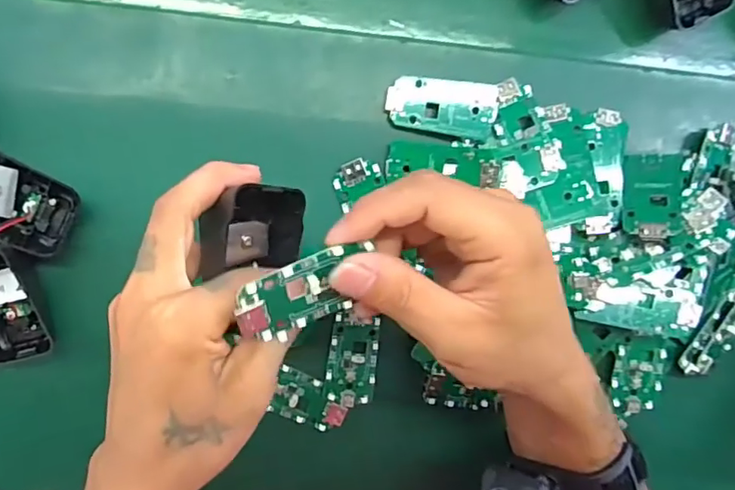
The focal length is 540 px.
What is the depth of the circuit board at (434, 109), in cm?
32.1
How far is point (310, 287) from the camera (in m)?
0.220
